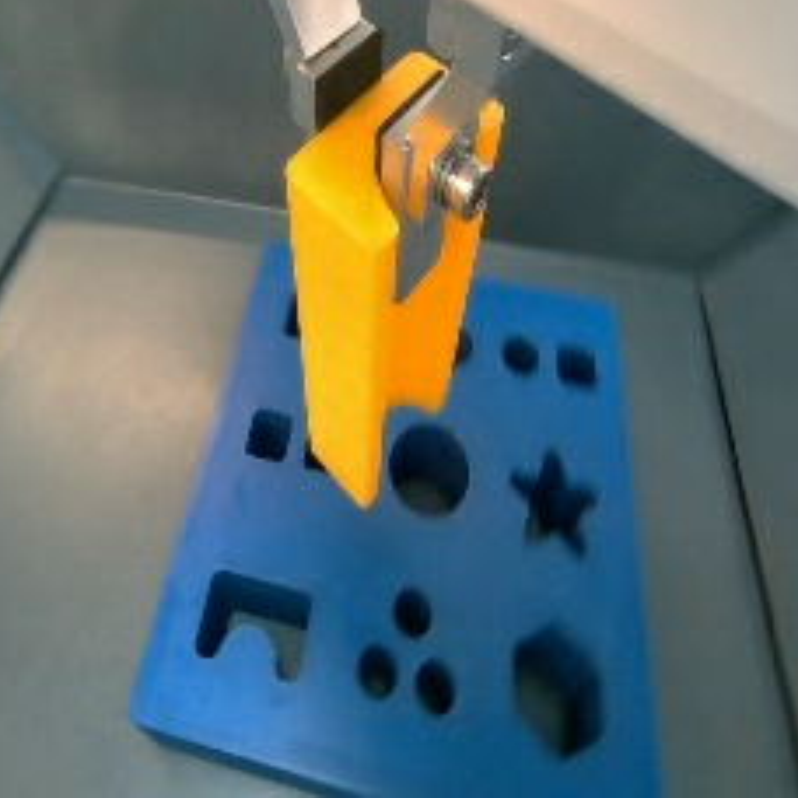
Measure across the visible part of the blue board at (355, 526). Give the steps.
Physical size ≈ 22.4 cm
Opposite edges: (195, 500), (637, 574)
Apparent size = √((637 - 195)² + (574 - 500)²) = 448 px
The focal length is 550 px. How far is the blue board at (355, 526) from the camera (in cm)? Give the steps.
Depth = focal length × physical size / apparent size = 550 × 22.4 / 448 = 27.5 cm
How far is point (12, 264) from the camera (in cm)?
43.5
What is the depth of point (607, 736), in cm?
23.3
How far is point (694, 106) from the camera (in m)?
0.063
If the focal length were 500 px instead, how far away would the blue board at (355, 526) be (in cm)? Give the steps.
Depth = focal length × physical size / apparent size = 500 × 22.4 / 448 = 25.0 cm
